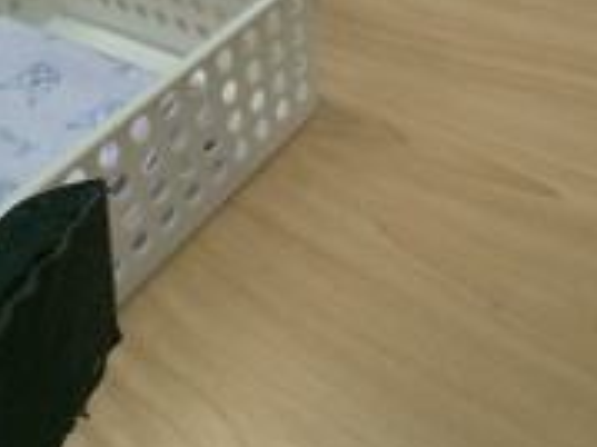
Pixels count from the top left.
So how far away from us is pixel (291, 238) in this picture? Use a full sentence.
In this image, the depth of pixel (291, 238) is roughly 29.7 cm.
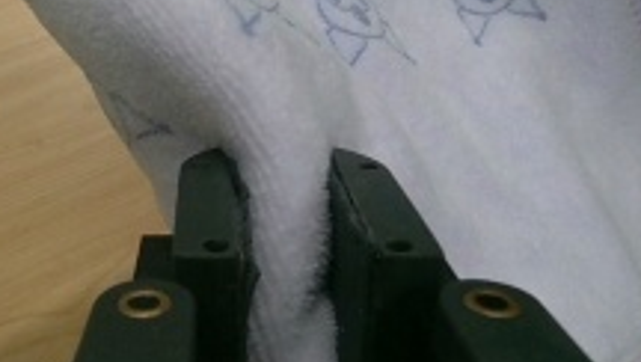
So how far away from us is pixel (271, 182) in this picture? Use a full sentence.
In this image, the depth of pixel (271, 182) is roughly 9.5 cm.
